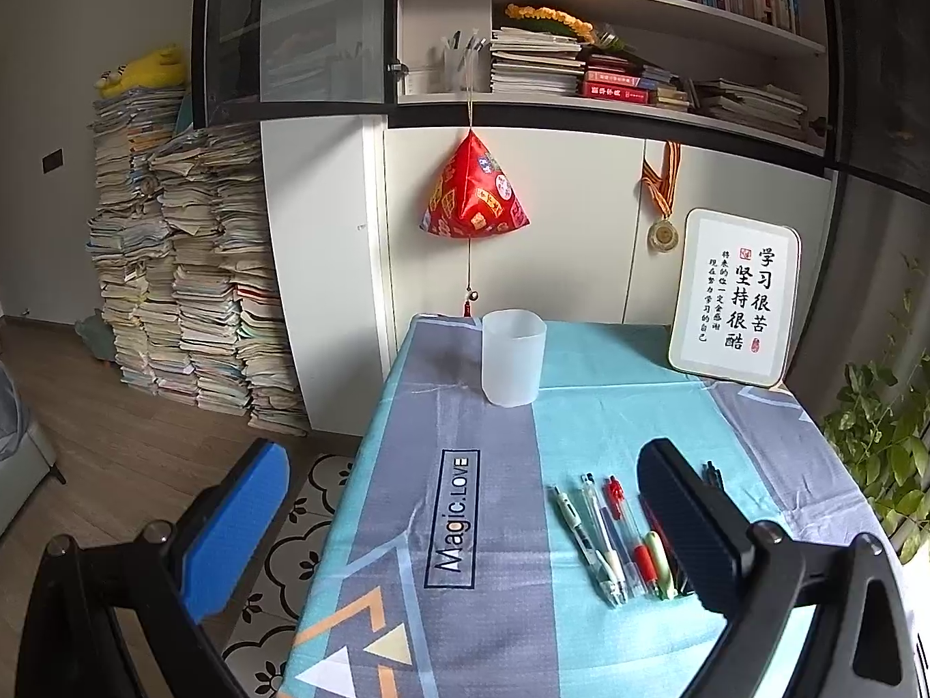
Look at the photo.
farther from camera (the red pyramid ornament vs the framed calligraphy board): red pyramid ornament
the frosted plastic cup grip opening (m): 0.071
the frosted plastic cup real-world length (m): 0.116
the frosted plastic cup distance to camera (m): 0.462
